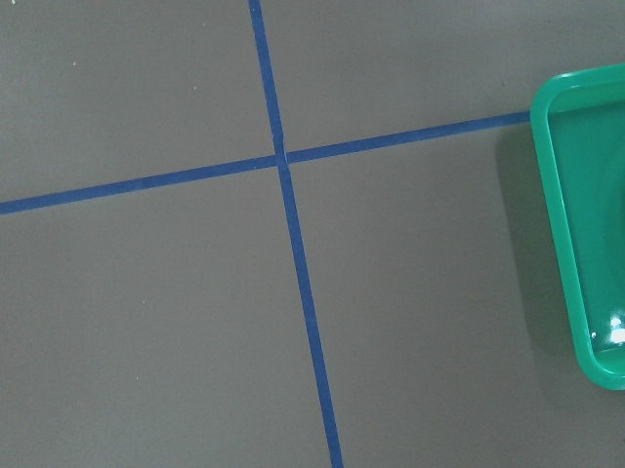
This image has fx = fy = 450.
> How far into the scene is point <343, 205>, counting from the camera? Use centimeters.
Somewhere near 40 centimeters.
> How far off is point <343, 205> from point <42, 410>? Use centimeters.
It comes to 31 centimeters.
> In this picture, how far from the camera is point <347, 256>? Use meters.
Somewhere near 0.40 meters.
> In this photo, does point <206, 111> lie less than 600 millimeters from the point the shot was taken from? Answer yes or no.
Yes
